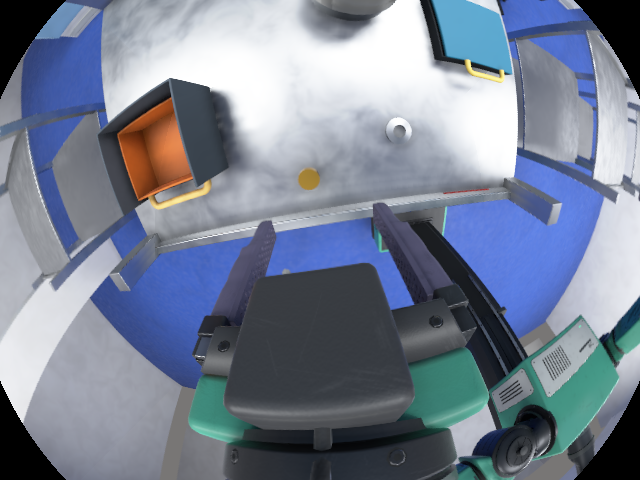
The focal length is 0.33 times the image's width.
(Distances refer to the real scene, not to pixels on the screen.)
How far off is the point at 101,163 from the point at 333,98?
104.0 cm

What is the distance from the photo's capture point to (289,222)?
10.97 inches

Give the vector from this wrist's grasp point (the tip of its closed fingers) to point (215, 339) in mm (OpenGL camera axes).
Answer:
(-38, -50, 107)

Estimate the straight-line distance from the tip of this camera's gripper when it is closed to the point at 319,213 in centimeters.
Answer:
11.4

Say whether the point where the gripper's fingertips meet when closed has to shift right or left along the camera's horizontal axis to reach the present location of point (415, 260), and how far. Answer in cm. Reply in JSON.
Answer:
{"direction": "right", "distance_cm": 4.4}

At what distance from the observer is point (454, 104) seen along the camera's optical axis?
0.211m

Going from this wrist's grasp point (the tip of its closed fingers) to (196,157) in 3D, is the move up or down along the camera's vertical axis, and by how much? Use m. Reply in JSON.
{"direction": "up", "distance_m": 0.069}

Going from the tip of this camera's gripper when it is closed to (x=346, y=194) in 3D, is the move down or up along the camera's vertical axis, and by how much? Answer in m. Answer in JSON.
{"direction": "up", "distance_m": 0.047}

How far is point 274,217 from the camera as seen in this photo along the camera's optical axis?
0.295 m

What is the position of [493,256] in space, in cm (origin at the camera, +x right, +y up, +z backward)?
(158.5, -15.1, -146.5)

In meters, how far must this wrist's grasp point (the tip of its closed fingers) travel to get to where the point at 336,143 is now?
0.134

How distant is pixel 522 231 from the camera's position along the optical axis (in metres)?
1.334

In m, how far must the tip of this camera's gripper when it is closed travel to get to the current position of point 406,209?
0.159

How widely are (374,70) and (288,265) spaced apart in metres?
1.322

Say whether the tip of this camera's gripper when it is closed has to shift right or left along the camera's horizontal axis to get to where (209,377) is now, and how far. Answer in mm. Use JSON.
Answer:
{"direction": "left", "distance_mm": 35}

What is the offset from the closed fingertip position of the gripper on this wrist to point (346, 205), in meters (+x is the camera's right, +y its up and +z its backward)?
(0.034, 0.032, -0.120)

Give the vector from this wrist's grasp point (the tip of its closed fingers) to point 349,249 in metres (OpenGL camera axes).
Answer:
(0.191, -0.078, -1.204)

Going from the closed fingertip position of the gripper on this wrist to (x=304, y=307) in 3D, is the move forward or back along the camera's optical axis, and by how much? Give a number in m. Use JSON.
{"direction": "back", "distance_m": 0.127}

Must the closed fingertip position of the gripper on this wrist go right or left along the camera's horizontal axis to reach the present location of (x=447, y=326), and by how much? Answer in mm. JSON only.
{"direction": "right", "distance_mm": 35}

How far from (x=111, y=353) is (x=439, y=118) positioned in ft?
14.727
